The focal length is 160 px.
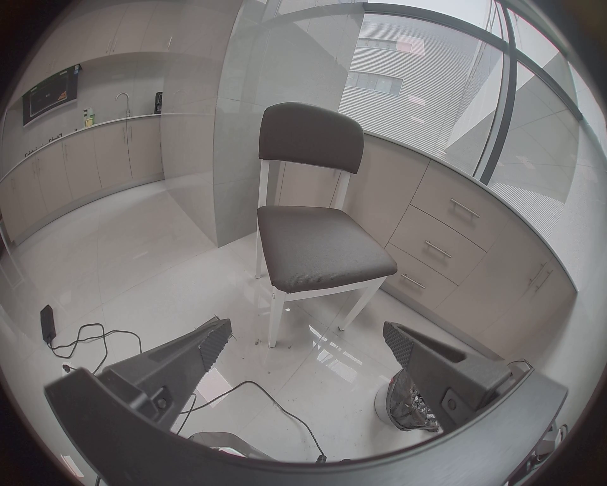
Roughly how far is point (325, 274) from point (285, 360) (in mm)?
455

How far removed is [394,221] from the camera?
2.441ft

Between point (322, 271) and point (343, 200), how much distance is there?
443 millimetres

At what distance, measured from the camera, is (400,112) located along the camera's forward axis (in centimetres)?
88.0

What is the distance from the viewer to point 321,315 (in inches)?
29.79

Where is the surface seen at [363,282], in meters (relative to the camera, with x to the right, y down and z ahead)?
(0.161, 0.107, 0.425)

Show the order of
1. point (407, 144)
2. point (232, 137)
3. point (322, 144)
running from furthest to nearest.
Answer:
point (232, 137), point (407, 144), point (322, 144)

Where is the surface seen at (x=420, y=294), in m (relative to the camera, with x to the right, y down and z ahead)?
(0.658, 0.292, 0.779)

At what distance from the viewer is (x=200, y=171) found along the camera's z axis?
0.738 m

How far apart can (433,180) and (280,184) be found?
88.4cm

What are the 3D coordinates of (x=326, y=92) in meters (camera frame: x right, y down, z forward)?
(0.163, -1.082, 0.913)

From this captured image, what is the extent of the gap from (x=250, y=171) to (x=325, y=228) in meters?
0.611

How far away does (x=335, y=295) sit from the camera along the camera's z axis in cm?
87.9

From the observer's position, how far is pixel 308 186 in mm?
951

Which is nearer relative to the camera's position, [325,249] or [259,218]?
[325,249]

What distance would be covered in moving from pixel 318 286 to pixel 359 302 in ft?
1.089

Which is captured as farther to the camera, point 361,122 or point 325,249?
point 361,122

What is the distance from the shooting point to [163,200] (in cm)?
121.9

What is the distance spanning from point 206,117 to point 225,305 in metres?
0.864

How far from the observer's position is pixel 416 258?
2.411ft

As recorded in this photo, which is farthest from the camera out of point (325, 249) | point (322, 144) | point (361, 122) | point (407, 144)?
point (361, 122)

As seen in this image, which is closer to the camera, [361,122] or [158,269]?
[158,269]

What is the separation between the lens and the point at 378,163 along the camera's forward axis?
0.685 metres
